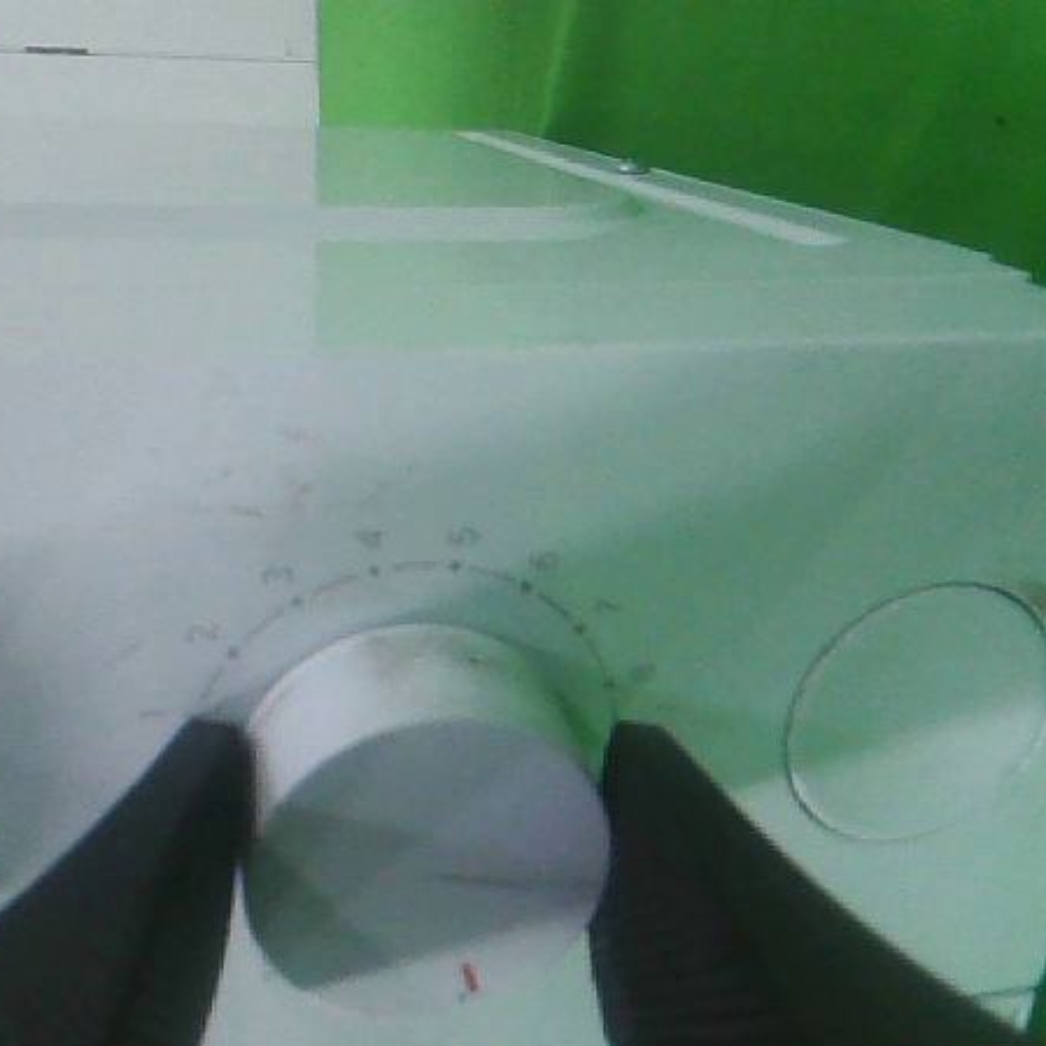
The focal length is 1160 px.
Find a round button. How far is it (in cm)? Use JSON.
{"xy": [923, 709], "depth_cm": 13.1}
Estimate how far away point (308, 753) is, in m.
0.11
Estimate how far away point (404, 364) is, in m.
0.11
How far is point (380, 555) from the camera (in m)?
0.11
